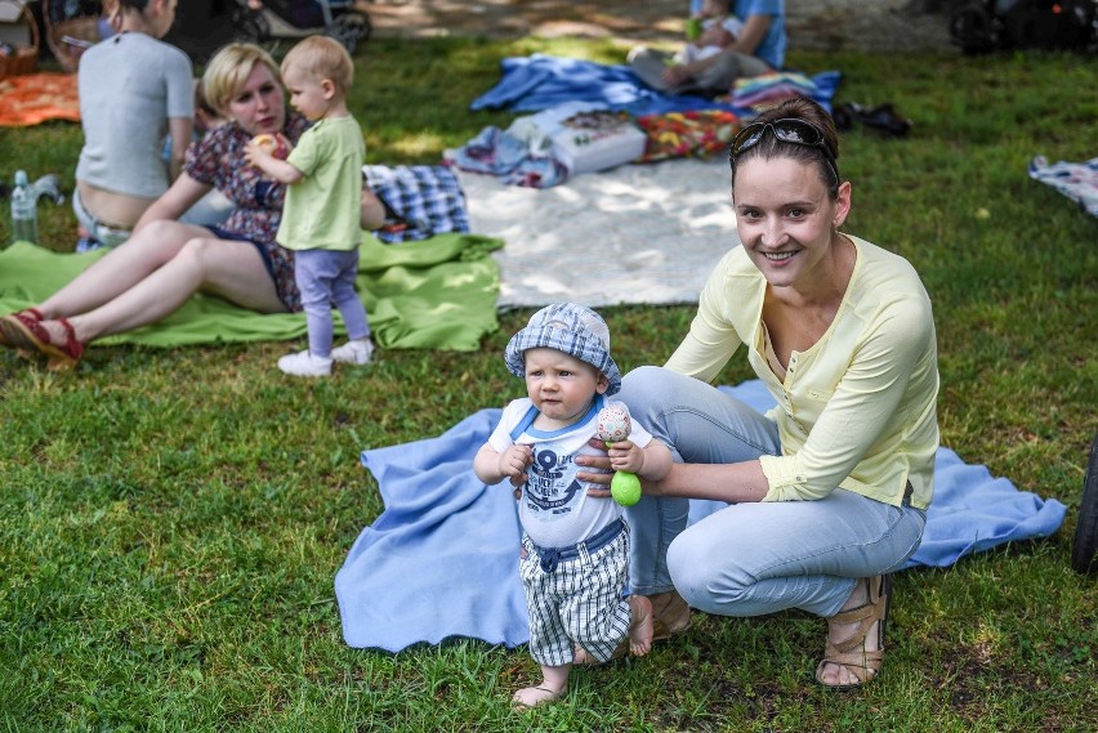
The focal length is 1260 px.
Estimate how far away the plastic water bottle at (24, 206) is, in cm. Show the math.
Opposite edges: (22, 169), (24, 241)
True size ≈ 33.0 cm
Apparent size = √((24 - 22)² + (241 - 169)²) = 72 px
Distance = focal length × true size / apparent size = 1260 × 33.0 / 72 = 577.5 cm
